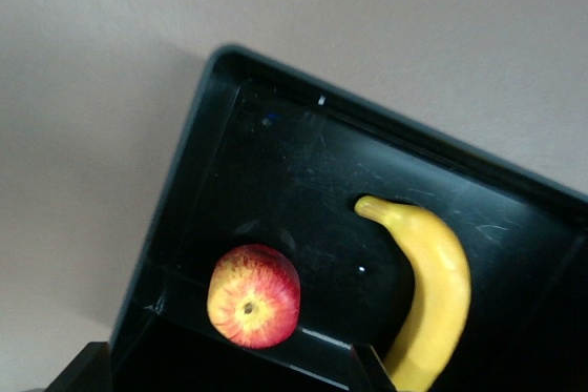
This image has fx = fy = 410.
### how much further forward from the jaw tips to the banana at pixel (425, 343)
Approx. 0.15 m.

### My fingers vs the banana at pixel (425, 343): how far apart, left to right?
That's 0.14 m to the right.

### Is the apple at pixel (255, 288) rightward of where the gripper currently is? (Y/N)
Y.

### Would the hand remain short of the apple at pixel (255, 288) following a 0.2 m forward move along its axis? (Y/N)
N.

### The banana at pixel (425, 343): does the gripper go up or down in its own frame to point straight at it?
Move down.

